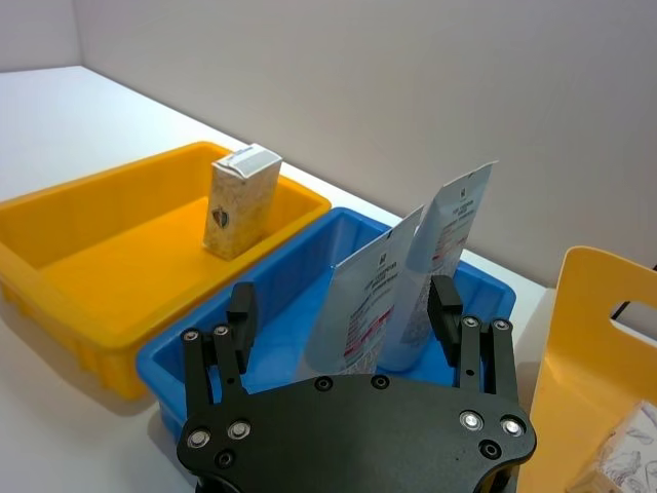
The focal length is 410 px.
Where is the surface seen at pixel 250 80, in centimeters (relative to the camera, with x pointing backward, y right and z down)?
(-56.3, -11.1, -23.0)

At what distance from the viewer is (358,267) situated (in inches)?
5.92

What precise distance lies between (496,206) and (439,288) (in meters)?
0.325

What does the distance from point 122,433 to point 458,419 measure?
22.4cm

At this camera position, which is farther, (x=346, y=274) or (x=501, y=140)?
(x=501, y=140)

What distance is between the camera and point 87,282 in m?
0.330

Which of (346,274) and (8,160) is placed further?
(8,160)

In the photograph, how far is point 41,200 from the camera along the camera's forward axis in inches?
12.10

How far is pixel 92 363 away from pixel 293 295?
15.9cm

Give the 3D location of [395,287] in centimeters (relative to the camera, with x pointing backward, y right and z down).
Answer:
(-19.1, 3.1, 2.0)

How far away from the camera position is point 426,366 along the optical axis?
1.068ft

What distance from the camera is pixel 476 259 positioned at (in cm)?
48.9

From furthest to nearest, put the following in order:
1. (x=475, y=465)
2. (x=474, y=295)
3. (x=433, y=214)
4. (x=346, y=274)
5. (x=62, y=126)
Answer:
(x=62, y=126)
(x=474, y=295)
(x=433, y=214)
(x=346, y=274)
(x=475, y=465)

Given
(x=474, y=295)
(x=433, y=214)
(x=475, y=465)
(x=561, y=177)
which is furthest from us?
(x=561, y=177)

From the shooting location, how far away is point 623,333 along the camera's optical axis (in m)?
0.330

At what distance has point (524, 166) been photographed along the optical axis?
1.358ft

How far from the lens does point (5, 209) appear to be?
28.9 centimetres

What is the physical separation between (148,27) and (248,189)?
1.531 feet

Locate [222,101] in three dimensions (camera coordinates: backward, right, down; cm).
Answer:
(-61.1, -16.4, -21.8)

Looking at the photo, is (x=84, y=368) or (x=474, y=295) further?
(x=474, y=295)

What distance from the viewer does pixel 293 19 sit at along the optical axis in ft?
1.588

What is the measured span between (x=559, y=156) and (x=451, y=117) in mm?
115

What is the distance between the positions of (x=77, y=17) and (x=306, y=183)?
0.541 m
